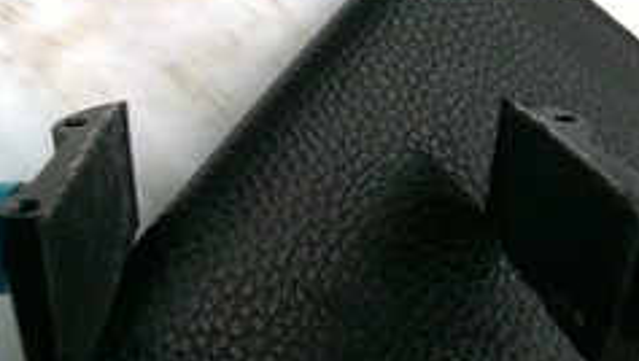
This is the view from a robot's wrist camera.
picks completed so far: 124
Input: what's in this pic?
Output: A black item with a pebbled, leather-like texture lies on a pale streaked surface, between two dark gripper fingers.
Input: is the spot at pixel (x=214, y=343) more distant from the lens than the spot at pixel (x=446, y=160)
Output: No.
Input: Compute the depth of the spot at pixel (x=31, y=114) in camera coordinates. (in centimetres) Leave out the unit.
Output: 11.0
Input: Work out how far the case near (x=343, y=297) is from the camera's viewpoint. (in centimetres) Leave out the unit.
Output: 8.6
Input: Find the distance between the spot at pixel (x=427, y=68) and the camera. (in centimetres) Leave out the unit.
Output: 10.3
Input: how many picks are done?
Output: 124 picks
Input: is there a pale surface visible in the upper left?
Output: Yes, a whitish surface with faint streaks shows there.
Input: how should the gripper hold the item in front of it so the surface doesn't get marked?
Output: gently, with light grip force
